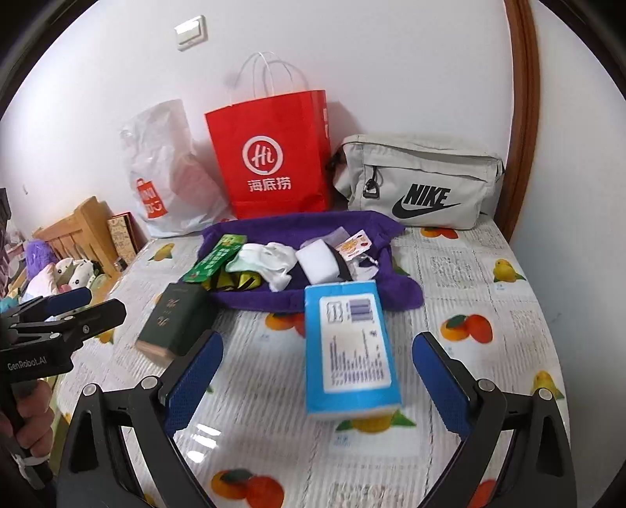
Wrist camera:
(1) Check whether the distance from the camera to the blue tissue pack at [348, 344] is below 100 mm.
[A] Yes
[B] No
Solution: [B]
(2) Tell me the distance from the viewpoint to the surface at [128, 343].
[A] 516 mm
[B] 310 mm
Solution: [B]
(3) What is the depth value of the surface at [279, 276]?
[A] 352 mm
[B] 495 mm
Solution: [A]
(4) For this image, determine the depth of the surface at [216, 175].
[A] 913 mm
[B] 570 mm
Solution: [B]
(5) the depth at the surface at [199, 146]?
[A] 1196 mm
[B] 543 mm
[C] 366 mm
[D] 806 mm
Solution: [B]
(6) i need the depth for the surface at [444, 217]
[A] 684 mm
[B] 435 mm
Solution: [B]
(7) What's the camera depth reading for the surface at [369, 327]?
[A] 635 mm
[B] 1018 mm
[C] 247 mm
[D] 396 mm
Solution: [C]
